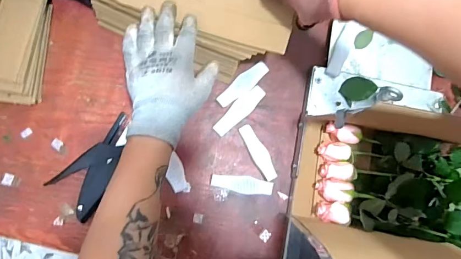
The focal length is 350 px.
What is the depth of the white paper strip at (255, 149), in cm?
51.8
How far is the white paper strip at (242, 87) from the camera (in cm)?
52.1
